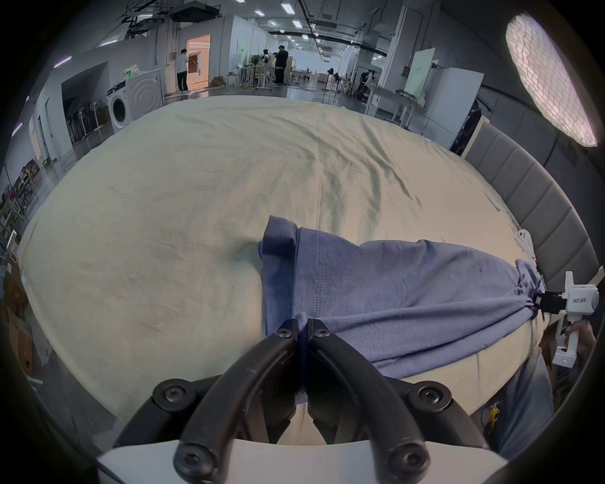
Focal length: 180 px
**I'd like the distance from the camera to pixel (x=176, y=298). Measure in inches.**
5 inches

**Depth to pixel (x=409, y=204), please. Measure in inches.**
10 inches

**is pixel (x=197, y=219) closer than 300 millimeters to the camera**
yes

